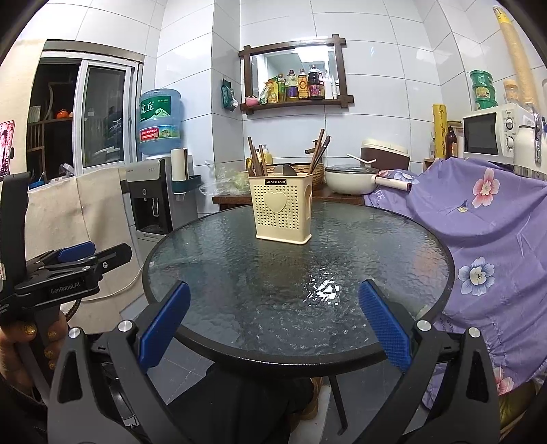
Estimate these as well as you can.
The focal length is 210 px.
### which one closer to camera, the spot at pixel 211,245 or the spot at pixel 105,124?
Closer: the spot at pixel 211,245

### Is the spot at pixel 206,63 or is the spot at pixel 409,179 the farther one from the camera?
The spot at pixel 206,63 is further away.

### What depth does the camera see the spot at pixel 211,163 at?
Approximately 113.1cm.

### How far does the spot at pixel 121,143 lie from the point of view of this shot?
Approximately 100.1cm.

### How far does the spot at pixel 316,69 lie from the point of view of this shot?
It's roughly 106.9cm from the lens.

